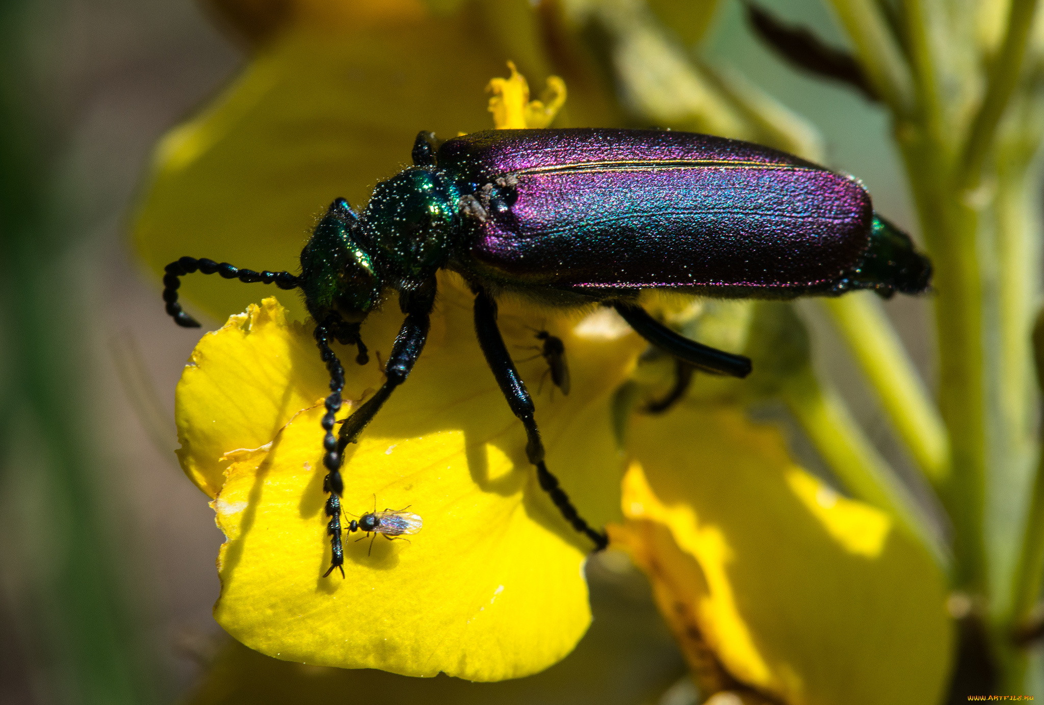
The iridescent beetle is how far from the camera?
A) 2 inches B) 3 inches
A
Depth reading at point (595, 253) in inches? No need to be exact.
2 inches
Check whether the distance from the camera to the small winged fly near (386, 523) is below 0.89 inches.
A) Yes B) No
B
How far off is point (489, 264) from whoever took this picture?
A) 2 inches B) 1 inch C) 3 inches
A
